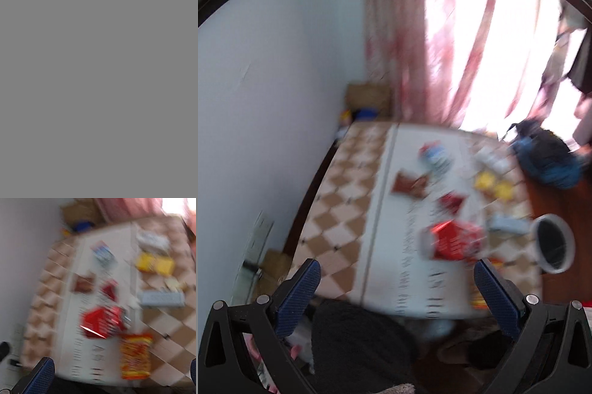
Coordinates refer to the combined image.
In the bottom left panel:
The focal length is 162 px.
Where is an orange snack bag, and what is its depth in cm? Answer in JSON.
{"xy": [136, 357], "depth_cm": 34.2}
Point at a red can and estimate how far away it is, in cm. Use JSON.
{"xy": [104, 321], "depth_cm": 37.2}
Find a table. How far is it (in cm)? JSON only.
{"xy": [179, 328], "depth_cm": 35.8}
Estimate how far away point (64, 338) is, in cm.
44.6
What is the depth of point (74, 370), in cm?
39.7
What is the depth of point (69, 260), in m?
0.585
